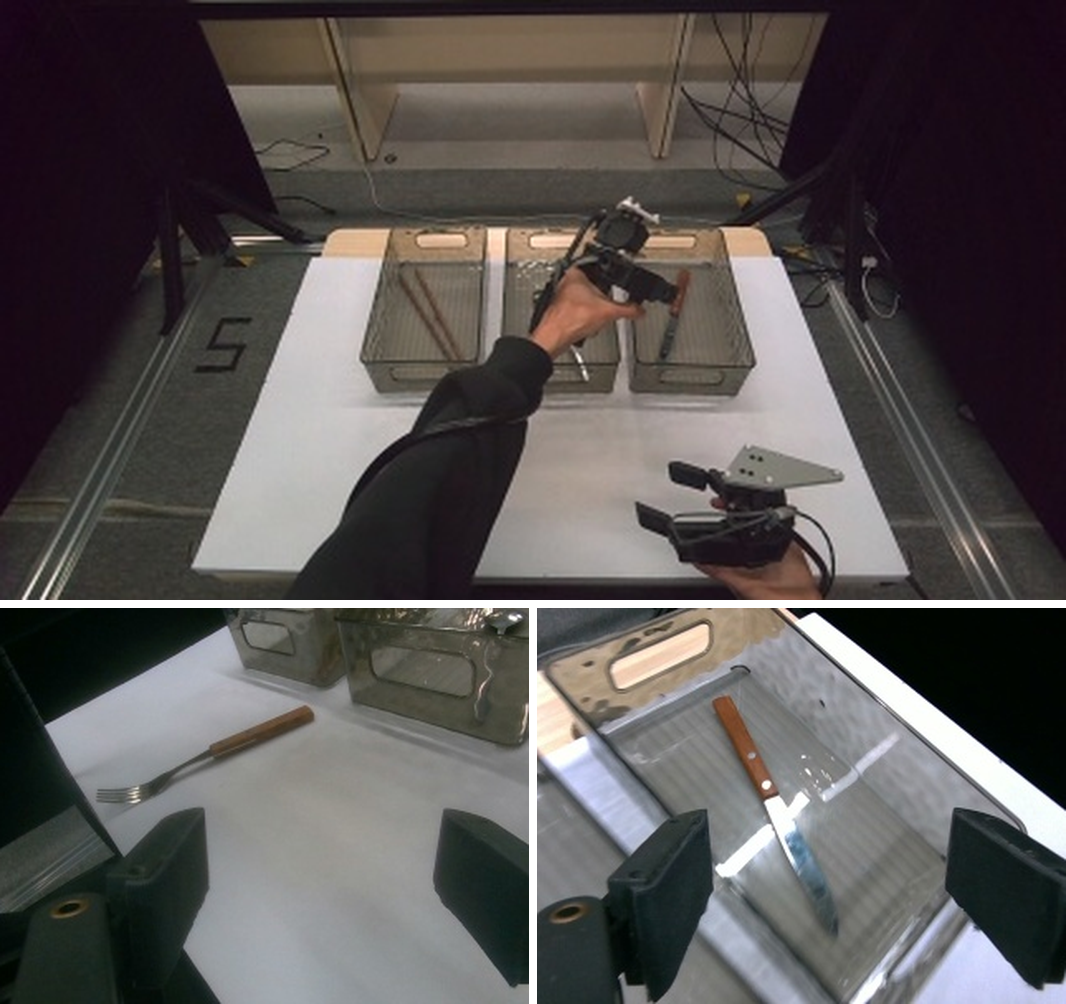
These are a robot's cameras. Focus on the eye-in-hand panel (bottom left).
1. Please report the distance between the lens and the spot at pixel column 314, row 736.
12.2in
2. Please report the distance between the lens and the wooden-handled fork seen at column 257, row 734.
12.6in
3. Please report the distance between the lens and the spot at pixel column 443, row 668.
9.1in
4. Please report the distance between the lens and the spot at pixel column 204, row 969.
7.7in
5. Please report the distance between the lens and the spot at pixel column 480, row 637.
7.8in
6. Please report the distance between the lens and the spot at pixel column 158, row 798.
12.4in
